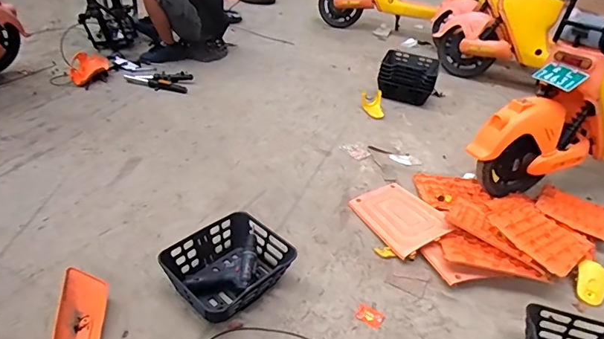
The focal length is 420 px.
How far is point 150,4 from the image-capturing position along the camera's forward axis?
228.5cm

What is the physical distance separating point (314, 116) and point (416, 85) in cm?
64.7

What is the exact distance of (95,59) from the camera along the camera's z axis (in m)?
2.362

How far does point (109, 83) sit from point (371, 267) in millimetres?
1731

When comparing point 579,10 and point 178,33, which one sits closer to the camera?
point 579,10

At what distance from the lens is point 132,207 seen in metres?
1.460

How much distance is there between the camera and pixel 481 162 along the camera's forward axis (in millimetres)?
1652

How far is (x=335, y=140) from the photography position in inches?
79.37

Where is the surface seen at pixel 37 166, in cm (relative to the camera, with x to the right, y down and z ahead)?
(-102.8, -1.3, 160.5)

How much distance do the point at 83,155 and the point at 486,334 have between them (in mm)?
1594

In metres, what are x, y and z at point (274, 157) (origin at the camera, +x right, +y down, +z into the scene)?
(-0.119, -0.050, 1.825)

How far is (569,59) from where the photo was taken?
1.550 m

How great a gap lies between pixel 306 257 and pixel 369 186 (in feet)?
1.663

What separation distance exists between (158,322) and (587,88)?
162.8 cm

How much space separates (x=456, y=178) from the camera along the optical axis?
6.053 feet

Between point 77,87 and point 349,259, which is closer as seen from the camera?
point 349,259

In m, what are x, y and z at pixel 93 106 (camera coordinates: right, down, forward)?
(-1.027, -0.309, 2.043)

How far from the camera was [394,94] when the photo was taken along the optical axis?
245.6 cm

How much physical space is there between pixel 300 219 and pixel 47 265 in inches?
31.31

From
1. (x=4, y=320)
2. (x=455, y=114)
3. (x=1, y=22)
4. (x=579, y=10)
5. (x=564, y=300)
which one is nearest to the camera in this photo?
(x=4, y=320)

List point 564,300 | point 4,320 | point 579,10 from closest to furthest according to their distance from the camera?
point 4,320 → point 564,300 → point 579,10

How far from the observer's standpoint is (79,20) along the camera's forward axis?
8.076ft

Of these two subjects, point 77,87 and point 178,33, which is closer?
point 77,87
